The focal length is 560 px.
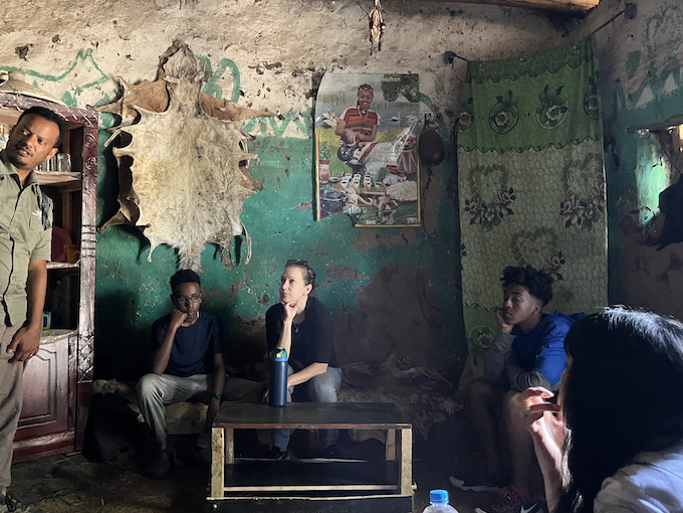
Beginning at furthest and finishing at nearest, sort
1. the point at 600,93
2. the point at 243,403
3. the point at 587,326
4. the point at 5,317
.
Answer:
the point at 600,93, the point at 243,403, the point at 5,317, the point at 587,326

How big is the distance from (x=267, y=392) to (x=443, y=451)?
1.28 m

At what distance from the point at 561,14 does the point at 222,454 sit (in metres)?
4.09

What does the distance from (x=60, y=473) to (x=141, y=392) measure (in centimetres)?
63

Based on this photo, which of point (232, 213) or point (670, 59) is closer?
point (670, 59)

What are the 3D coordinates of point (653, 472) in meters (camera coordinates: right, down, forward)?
(0.57, 0.39, 1.04)

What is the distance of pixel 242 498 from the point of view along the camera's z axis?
271cm

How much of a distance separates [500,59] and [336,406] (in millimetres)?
2942

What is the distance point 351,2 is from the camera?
14.4ft

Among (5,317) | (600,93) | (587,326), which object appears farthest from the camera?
(600,93)

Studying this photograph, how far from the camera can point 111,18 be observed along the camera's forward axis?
413 centimetres

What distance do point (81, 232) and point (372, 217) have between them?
2.08 m

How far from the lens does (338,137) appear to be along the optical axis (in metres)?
4.36

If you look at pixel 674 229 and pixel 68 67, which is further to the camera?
pixel 68 67

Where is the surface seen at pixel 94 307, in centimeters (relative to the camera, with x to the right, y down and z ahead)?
(-174, 36, 392)

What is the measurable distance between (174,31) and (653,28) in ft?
10.8

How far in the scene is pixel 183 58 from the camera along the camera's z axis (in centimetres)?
419

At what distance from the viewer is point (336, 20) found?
4371 mm

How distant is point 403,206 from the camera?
439 cm

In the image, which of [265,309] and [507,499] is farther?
[265,309]

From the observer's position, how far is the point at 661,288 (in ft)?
11.3

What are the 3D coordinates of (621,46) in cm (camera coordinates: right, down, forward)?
(188, -141, 380)

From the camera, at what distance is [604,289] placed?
12.0 feet
